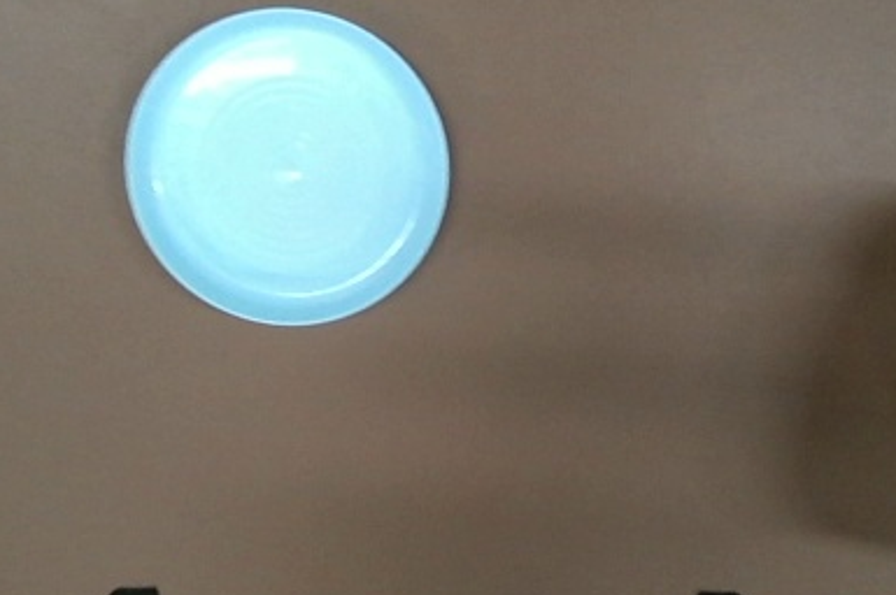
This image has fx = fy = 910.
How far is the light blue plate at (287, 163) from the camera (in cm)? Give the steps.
Physical span ≈ 18.6 cm
Edges: (126, 167), (448, 167)
Span in the image = 448 − 126 = 322 px
Distance = focal length × physical span / span in the image = 910 × 18.6 / 322 = 52.6 cm
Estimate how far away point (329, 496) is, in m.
0.593
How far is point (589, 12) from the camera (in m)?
0.552
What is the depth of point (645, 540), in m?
0.631
